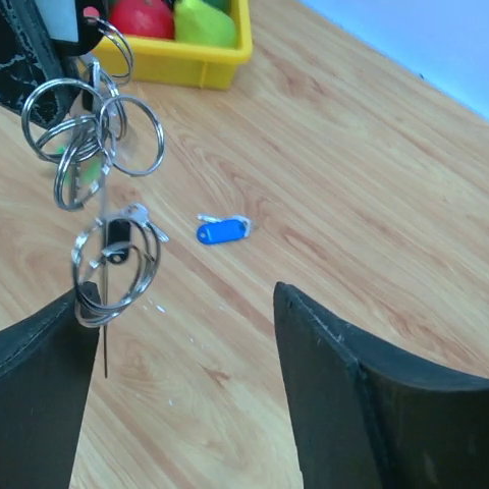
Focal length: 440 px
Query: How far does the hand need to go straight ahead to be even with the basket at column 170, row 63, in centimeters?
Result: 38.6
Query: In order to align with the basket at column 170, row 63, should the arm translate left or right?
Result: left
